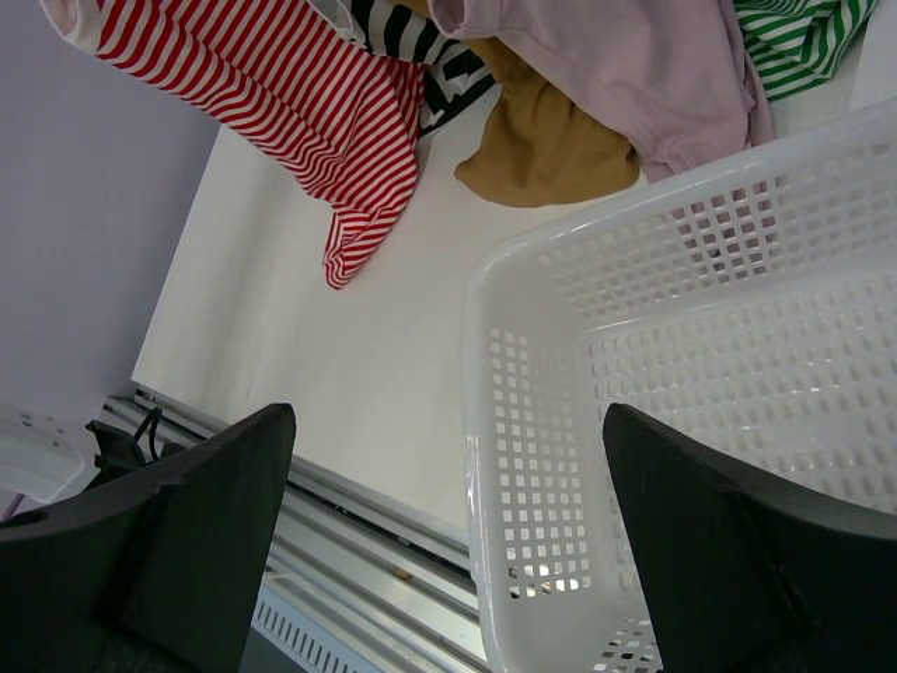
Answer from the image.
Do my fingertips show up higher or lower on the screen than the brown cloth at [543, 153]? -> lower
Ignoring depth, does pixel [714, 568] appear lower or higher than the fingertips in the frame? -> lower
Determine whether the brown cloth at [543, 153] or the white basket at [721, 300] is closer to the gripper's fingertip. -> the white basket
